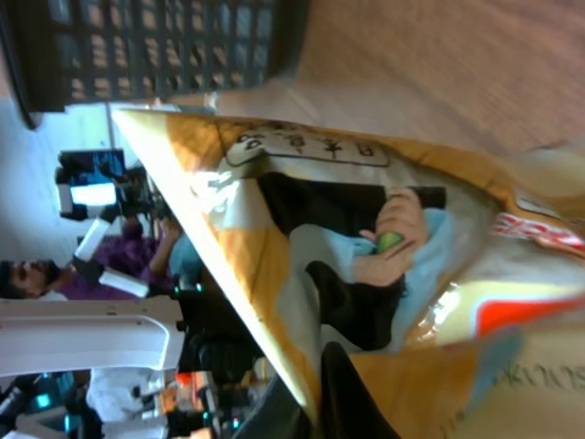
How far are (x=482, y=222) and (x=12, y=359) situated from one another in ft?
1.274

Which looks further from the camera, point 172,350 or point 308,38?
point 308,38

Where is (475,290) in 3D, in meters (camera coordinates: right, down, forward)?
(0.087, 0.034, 0.182)

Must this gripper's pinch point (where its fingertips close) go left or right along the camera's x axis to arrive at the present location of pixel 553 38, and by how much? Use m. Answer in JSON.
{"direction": "right", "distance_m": 0.130}

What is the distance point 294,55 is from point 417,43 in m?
0.207

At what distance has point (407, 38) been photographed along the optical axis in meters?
0.298

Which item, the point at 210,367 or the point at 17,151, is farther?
the point at 17,151

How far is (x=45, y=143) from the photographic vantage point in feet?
11.050

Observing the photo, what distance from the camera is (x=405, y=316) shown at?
6.15 inches

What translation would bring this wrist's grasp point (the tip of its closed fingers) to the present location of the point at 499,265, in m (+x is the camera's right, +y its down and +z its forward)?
(0.095, -0.012, 0.091)

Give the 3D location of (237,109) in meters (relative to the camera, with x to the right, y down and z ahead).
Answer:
(-0.102, -0.205, 0.743)

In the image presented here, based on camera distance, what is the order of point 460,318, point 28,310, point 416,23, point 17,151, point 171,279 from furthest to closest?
point 17,151
point 171,279
point 28,310
point 416,23
point 460,318

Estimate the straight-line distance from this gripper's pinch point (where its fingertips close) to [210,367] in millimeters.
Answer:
365

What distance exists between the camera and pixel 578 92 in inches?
7.34

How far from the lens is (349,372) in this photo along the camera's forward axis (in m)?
0.075

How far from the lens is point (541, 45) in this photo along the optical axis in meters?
0.201

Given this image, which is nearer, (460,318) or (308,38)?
(460,318)

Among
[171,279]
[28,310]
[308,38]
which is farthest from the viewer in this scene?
[171,279]

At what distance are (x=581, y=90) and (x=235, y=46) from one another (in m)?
0.328

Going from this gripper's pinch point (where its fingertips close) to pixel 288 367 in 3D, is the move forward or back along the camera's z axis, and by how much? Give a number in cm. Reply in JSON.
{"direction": "back", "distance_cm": 1.9}

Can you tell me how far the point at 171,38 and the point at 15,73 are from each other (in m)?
0.134

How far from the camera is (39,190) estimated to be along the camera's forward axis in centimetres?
331.4

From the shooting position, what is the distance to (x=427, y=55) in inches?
11.03

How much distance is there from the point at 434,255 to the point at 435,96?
15.8 cm

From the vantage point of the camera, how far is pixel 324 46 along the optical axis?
1.372 feet

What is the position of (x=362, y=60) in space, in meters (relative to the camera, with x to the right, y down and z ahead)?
(0.064, -0.145, 0.356)

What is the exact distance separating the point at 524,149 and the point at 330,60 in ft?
0.815
